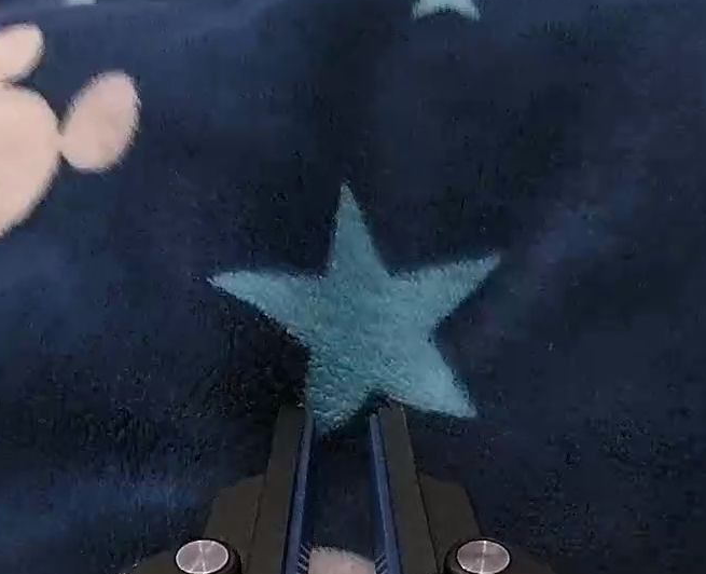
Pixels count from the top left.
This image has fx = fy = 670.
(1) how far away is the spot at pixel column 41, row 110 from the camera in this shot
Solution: 16.4 centimeters
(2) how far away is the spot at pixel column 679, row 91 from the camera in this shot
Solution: 13.9 centimeters
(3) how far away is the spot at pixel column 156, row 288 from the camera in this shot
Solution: 12.8 centimeters
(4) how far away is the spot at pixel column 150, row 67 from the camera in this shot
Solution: 16.2 centimeters
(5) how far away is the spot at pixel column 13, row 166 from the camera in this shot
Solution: 15.6 centimeters
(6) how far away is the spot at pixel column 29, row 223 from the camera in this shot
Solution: 14.5 centimeters
